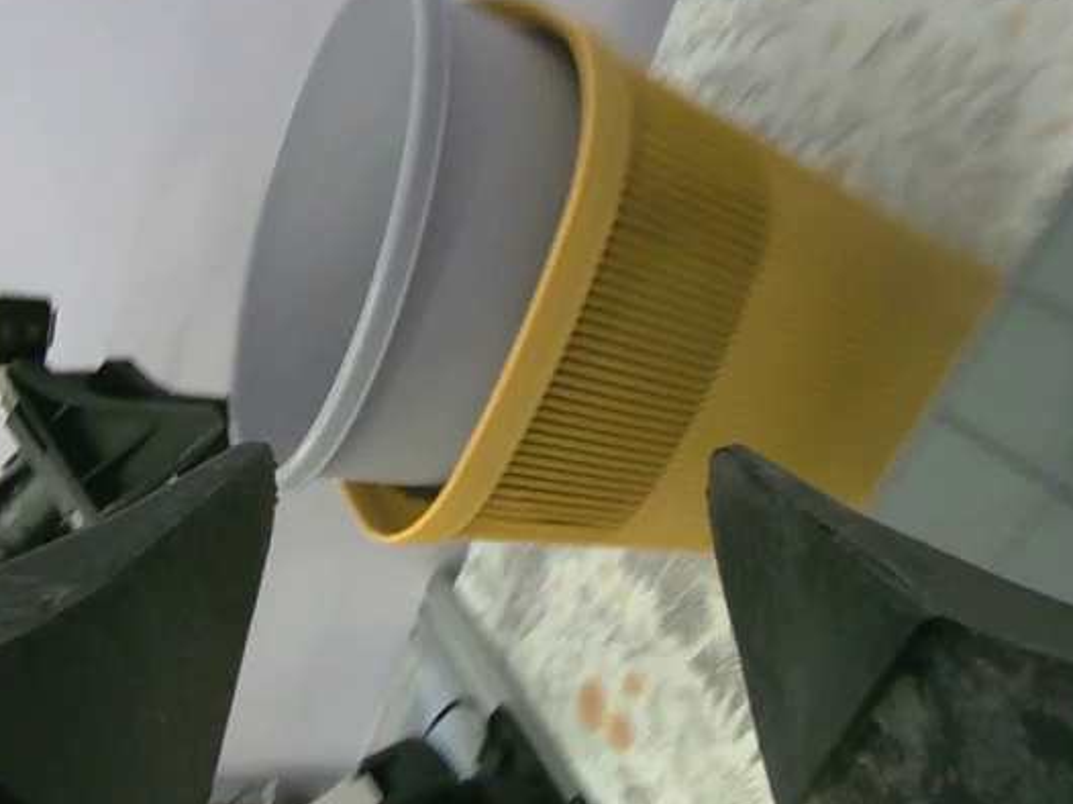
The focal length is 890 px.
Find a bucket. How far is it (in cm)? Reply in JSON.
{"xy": [413, 209], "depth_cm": 30.3}
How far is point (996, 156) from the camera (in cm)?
50.6
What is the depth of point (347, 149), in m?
0.488
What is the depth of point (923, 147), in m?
0.551
